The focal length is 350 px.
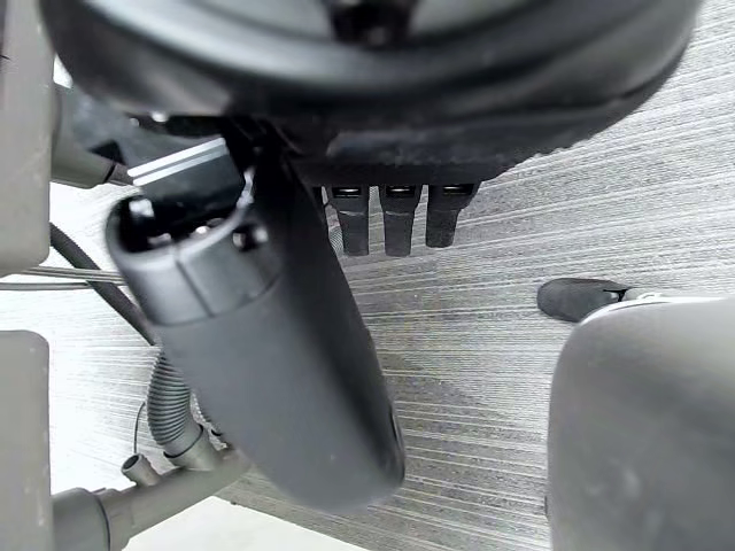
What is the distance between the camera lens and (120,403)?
0.992m

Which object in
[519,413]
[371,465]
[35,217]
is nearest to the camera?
[371,465]

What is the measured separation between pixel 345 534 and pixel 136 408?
0.660 m

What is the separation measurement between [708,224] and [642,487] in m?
0.525

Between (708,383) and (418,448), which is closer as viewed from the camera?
(708,383)

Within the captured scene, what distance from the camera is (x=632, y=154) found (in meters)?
0.493

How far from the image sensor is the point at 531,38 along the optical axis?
41mm

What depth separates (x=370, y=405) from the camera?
0.071 m

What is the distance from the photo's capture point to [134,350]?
3.141 feet

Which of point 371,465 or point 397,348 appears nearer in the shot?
point 371,465

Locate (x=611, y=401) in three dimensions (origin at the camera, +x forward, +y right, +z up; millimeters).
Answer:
(123, 85, -43)

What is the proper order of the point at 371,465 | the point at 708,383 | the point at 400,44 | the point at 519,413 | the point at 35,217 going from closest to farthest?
1. the point at 400,44
2. the point at 371,465
3. the point at 708,383
4. the point at 35,217
5. the point at 519,413

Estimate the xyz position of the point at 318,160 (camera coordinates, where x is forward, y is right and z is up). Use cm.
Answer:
(7.1, -1.1, 2.5)

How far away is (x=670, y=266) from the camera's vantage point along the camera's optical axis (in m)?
0.473

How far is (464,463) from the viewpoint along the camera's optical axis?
610 mm

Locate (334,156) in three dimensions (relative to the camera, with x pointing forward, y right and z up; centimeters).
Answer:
(6.8, -0.8, 2.5)

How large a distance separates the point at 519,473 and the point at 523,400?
0.121m

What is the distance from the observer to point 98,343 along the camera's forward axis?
1052mm

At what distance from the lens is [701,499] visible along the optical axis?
0.090 meters

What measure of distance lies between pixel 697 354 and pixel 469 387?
51.5 cm

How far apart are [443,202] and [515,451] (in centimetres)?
57.4

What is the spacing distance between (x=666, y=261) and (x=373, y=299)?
0.464 meters

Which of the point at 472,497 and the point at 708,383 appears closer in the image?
the point at 708,383
